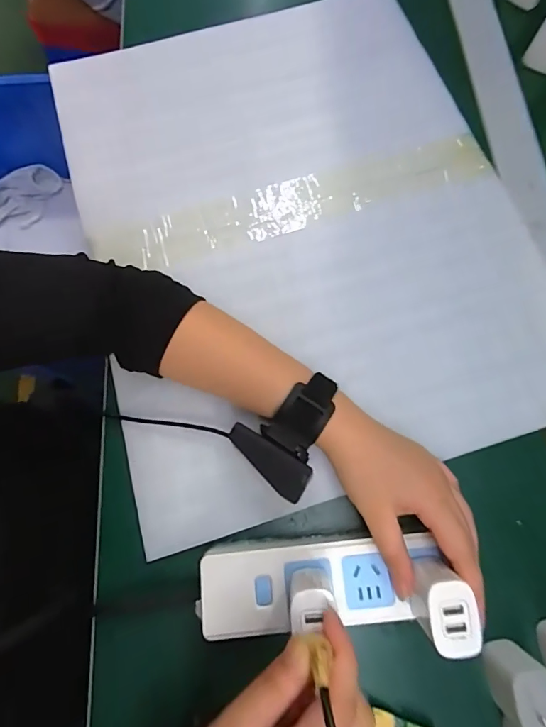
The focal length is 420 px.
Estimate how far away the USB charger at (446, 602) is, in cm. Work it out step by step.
Endpoints: (434, 559), (454, 660)
Actual size ≈ 6.8 cm
Apparent size = sqrt((454 - 434)^2 + (660 - 559)^2) = 103 px
Distance = focal length * actual size / apparent size = 420 * 6.8 / 103 = 27.7 cm
